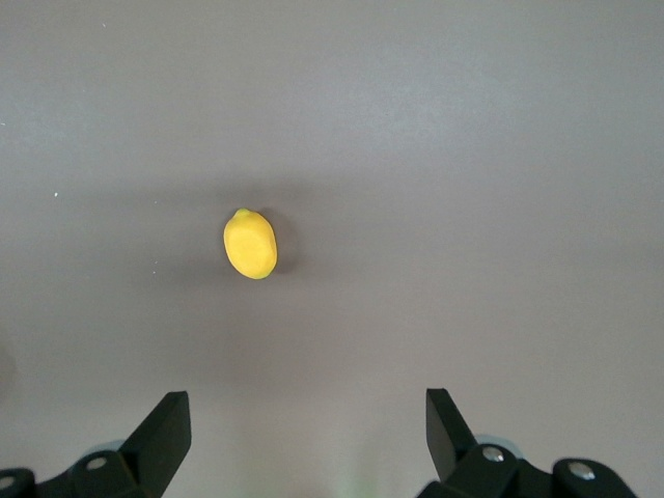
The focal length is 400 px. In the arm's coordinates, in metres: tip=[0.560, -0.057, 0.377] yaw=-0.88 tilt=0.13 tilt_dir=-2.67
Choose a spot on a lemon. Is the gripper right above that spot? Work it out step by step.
Lemon: at (250, 243)
Going straight down, the gripper lands at: (331, 226)
Gap right in the picture: about -0.096 m
Gap up in the picture: about -0.010 m
Picture right, in the arm's axes = (cos(yaw), sin(yaw)) = (cos(-0.88), sin(-0.88)) = (0.637, -0.771)
Picture up, in the arm's axes = (-sin(yaw), cos(yaw)) = (0.771, 0.637)
Move = gap right * picture right + gap up * picture up = -0.096 * (0.637, -0.771) + (-0.010) * (0.771, 0.637) = (-0.069, 0.068) m
New position = tip + move = (0.560, -0.057) + (-0.069, 0.068) = (0.491, 0.011) m
Distance to move = sqrt((-0.069)^2 + 0.068^2) = 0.097 m
Lined up (within 0.02 m)? 0.097 >= 0.02, so no
